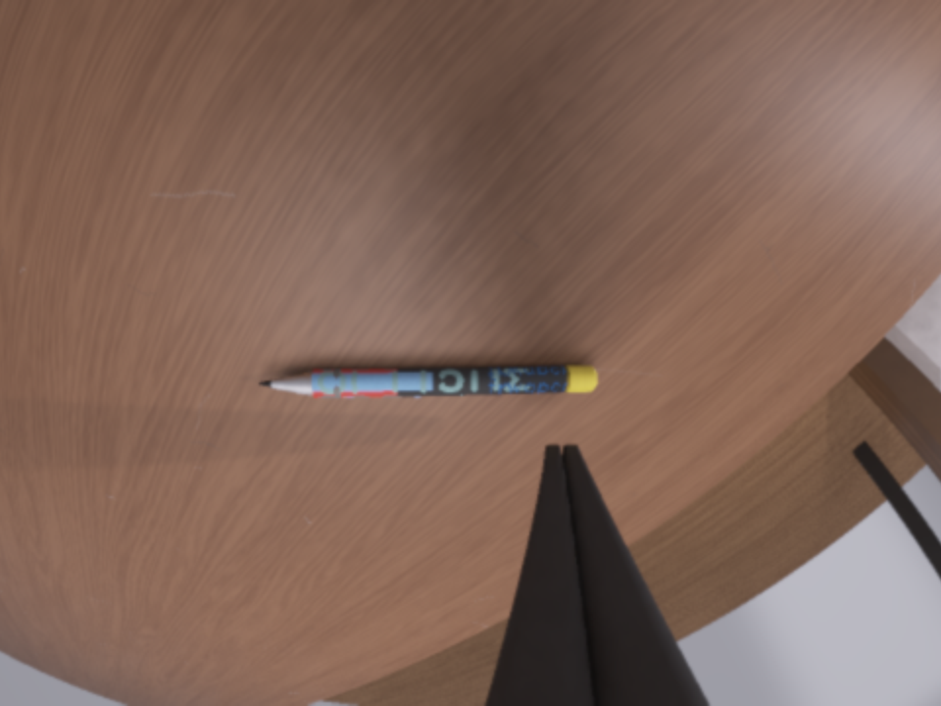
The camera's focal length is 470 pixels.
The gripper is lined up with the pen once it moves 1.4 inches left and 0.9 inches up.
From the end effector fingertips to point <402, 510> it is 3.0 inches.
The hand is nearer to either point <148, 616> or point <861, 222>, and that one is point <861, 222>.
